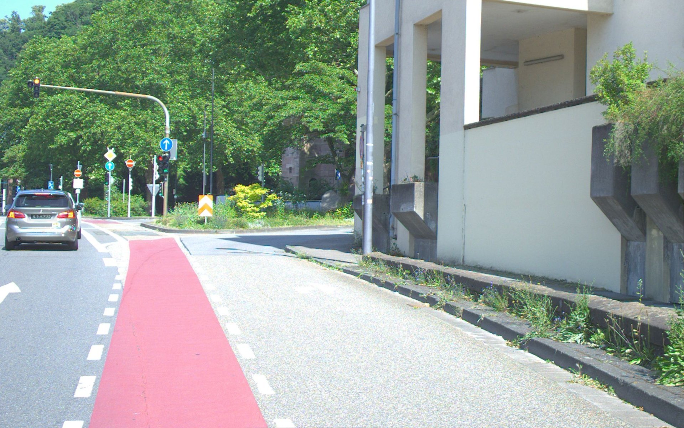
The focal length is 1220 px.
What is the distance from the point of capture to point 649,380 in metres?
9.57

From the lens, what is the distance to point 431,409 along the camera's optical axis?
8.86m

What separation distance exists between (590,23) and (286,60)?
40.7 m

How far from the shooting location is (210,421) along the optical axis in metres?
8.34

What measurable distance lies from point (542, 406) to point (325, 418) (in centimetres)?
165

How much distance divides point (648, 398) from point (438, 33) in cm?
1986

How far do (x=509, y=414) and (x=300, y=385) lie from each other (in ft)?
6.46

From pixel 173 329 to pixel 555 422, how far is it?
643 centimetres

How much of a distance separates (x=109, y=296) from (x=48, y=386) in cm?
827

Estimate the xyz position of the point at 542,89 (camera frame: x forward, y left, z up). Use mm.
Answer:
(30061, -4983, 2931)

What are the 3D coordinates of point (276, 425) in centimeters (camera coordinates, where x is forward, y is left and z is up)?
(815, 42, -143)

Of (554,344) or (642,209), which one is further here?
(642,209)

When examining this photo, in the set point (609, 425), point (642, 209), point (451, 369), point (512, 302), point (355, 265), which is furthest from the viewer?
point (355, 265)

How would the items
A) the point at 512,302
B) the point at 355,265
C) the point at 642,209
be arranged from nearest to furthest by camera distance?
the point at 512,302
the point at 642,209
the point at 355,265

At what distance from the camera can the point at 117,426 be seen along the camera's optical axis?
26.9 ft

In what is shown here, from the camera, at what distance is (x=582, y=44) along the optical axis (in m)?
28.6

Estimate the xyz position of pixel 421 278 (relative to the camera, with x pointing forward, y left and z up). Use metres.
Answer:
(19.81, -1.34, -1.11)

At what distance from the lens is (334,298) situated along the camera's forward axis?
17997 mm

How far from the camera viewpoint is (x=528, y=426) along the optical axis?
320 inches

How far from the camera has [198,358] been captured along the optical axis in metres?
11.4

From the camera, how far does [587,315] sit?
38.8 ft

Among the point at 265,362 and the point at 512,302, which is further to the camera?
the point at 512,302
